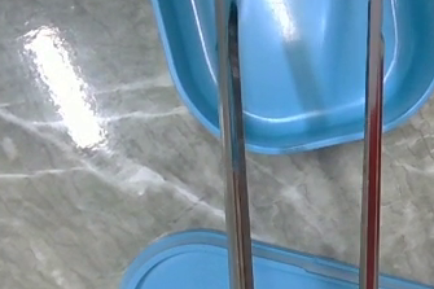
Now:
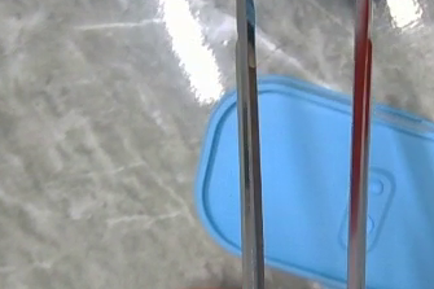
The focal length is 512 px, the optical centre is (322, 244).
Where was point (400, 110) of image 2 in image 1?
[337, 260]
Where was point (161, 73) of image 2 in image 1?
[61, 228]
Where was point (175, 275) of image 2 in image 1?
out of view
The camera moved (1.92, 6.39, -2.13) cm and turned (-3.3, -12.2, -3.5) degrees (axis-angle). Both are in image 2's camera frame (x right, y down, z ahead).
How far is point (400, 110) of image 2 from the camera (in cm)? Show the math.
Match in image 1: (337, 260)
Lens distortion: small
Without the rotation = (337, 260) rotated by (3.3, 12.2, 3.5) degrees = (448, 235)
Disparity in y = 235 - 110 = 125 px
Pixels from centre = 235 - 244 = -9 px
Depth = (focal length * move down - pixels from centre * move ahead) / disparity = (512 * 6.39 - (-9) * (-2.13)) / 125 = (3271.68 - 19.17) / 125 = 3252.51 / 125 = 26.0 cm
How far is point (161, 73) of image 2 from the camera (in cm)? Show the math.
Match in image 1: (61, 228)
Lens distortion: small
Without the rotation = (61, 228) rotated by (3.3, 12.2, 3.5) degrees = (188, 189)
Disparity in y = 189 - 73 = 116 px
Pixels from centre = 189 - 244 = -55 px
Depth = (focal length * move down - pixels from centre * move ahead) / disparity = (512 * 6.39 - (-55) * (-2.13)) / 116 = (3271.68 - 117.15) / 116 = 3154.53 / 116 = 27.2 cm
